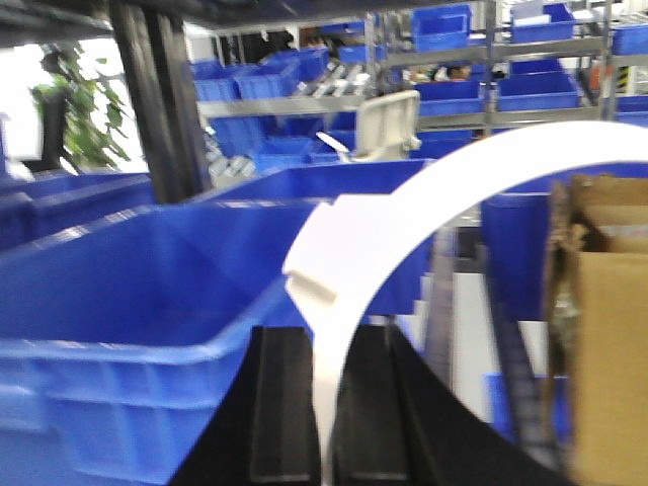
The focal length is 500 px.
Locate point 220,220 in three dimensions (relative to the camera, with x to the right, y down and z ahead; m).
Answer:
(-0.145, -0.010, 0.705)

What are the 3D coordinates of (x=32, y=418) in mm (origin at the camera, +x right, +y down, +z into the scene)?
(-191, 126, 332)

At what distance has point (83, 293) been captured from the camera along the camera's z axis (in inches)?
22.93

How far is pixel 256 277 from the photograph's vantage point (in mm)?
711

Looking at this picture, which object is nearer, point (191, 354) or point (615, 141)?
point (615, 141)

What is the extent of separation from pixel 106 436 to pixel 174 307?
0.43 m

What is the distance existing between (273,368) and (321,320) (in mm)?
16

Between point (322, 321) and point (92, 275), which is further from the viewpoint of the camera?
point (92, 275)

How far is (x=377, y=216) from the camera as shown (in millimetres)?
119

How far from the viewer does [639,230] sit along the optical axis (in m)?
0.35

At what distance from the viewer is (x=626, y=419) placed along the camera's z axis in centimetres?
32.4

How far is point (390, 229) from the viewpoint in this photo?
0.12 metres

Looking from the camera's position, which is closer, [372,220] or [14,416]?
[372,220]

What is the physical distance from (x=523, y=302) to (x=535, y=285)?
28mm

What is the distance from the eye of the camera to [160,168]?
3.114ft

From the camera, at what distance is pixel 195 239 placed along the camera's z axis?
72.0cm

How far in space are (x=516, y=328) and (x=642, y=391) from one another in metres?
0.28

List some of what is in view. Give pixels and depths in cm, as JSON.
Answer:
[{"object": "cardboard box", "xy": [609, 304], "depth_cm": 31.1}, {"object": "similar white strip", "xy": [425, 191], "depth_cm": 11.8}]
